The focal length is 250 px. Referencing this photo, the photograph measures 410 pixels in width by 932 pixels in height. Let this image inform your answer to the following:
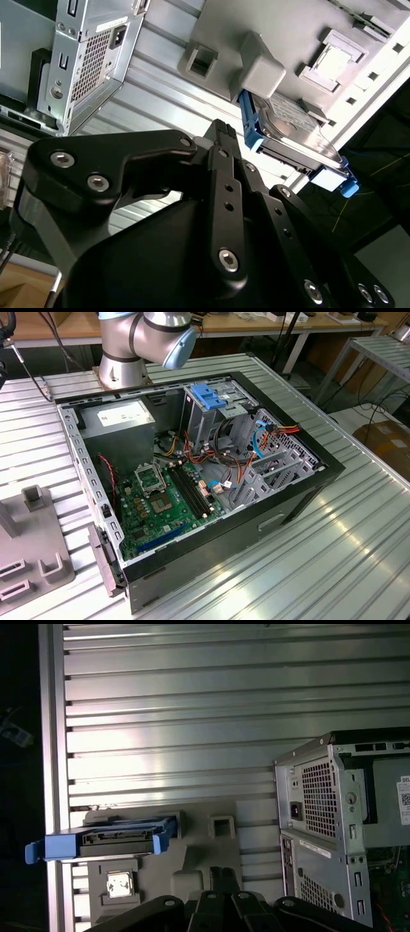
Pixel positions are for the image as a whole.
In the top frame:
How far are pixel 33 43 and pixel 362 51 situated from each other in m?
0.342

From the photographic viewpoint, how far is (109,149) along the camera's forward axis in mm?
87

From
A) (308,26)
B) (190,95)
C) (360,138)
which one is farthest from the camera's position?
(360,138)

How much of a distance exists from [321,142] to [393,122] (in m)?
1.229

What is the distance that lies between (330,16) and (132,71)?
259 mm

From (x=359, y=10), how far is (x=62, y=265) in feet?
1.194

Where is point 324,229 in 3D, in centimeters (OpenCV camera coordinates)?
(5.0, 3.2, 10.5)

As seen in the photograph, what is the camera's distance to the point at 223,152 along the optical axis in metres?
0.130

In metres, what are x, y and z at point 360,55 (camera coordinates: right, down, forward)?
(0.192, -0.119, 0.308)

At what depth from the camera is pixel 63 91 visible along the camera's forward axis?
190mm

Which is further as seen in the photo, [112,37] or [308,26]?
[308,26]

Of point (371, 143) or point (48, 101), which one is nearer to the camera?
point (48, 101)

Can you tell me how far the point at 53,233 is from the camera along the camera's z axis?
68 millimetres

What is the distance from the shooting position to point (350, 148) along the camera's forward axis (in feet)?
4.097

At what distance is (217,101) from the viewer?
1.217 ft

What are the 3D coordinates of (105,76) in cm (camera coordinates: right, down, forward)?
(-12.3, -9.4, 31.2)

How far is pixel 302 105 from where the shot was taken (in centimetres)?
33.9

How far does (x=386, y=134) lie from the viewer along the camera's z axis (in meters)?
1.229

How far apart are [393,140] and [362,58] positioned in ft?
3.930

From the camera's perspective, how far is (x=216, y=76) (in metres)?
0.345

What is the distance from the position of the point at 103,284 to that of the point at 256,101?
0.252 metres

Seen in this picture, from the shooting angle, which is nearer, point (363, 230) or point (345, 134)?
point (345, 134)

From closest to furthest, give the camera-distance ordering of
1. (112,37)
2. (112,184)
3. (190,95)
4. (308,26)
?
(112,184) < (112,37) < (308,26) < (190,95)
